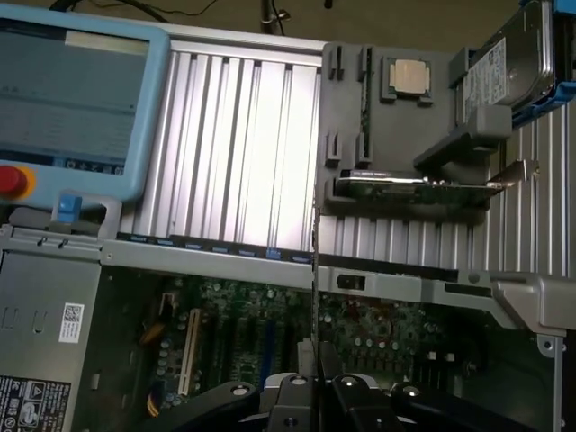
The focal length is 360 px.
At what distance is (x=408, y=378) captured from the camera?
38.5 centimetres

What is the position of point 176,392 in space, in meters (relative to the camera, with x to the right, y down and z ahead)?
(-0.115, 0.181, 0.367)

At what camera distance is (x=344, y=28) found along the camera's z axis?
138.0 centimetres

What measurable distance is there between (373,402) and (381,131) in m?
0.388

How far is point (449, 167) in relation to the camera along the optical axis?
42.9 centimetres

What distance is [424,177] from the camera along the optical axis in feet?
1.145

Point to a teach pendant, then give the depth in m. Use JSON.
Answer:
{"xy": [72, 98], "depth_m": 0.395}

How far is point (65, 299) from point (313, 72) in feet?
1.205

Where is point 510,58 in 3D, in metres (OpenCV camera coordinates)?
(0.215, -0.156, 0.337)

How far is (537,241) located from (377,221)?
20.2 centimetres

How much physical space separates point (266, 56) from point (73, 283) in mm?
346

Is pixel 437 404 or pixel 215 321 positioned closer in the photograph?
pixel 437 404

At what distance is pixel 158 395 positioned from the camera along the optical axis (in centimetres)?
36.0

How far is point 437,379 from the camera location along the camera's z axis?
0.384 m

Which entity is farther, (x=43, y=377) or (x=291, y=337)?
(x=291, y=337)

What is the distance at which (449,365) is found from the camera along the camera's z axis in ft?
1.267

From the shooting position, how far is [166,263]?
9.48 inches

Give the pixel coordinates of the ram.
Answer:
[314, 271]

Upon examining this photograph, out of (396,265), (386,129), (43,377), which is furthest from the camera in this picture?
(386,129)
